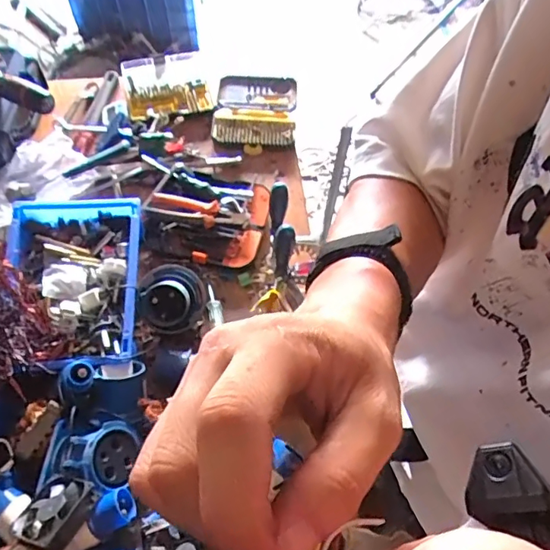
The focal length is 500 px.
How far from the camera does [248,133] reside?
117.2cm

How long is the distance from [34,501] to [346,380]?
60.5 cm

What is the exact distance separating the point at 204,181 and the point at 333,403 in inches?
36.19

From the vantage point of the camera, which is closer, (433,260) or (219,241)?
(433,260)

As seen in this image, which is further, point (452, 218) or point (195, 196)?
point (195, 196)

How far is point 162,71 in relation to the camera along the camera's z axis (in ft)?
4.293

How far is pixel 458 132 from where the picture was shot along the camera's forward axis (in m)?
0.333

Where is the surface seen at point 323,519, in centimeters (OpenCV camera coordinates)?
(1.4, 7.0, 14.3)

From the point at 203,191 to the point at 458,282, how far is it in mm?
714

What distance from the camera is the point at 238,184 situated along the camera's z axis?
1.030m

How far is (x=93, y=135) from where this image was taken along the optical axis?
1.149m

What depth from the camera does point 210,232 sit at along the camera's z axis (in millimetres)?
971

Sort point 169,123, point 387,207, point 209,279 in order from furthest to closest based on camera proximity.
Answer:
point 169,123, point 209,279, point 387,207

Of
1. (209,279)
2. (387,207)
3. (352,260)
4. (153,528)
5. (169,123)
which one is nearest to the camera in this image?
(352,260)

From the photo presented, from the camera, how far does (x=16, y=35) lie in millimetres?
2381

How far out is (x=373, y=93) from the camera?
2526 millimetres

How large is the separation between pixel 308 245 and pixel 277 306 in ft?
0.444

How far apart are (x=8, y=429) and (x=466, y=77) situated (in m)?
0.705

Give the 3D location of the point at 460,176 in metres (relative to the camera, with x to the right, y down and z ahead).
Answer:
(0.128, -0.068, 0.344)

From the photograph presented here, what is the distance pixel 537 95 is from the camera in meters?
0.297

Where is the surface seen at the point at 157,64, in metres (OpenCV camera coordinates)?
(-0.304, -0.545, 1.292)

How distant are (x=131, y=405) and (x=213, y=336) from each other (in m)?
0.615

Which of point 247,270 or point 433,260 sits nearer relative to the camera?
point 433,260
